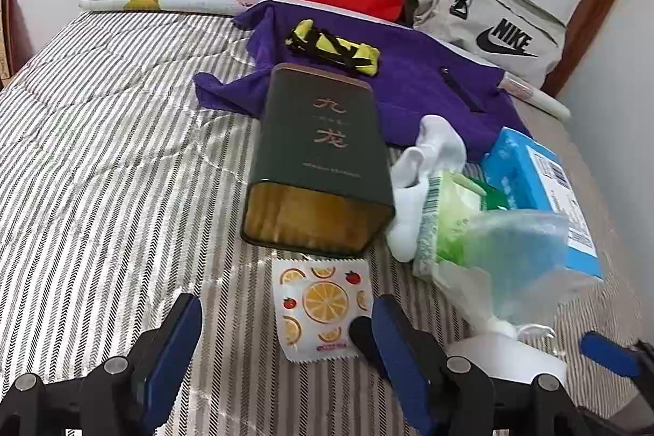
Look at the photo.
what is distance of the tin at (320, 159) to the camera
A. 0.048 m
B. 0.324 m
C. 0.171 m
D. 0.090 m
C.
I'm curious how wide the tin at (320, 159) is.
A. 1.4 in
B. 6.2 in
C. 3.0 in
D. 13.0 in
C.
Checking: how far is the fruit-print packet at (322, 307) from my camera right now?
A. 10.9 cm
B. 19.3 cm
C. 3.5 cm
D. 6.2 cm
B.
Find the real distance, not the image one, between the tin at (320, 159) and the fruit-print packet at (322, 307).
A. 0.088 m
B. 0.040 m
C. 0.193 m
A.
